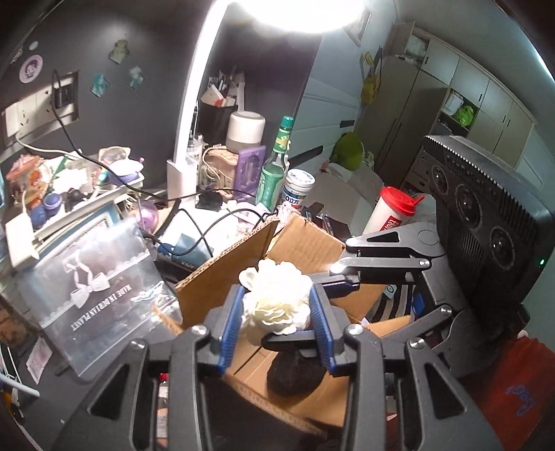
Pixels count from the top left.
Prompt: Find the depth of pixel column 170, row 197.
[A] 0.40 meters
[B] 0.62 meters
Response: A

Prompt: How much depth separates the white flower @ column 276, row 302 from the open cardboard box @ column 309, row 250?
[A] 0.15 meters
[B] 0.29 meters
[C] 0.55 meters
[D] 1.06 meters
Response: A

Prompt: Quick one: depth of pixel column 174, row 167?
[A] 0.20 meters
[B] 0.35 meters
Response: B

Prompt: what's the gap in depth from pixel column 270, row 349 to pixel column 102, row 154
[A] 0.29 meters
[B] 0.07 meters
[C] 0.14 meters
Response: C

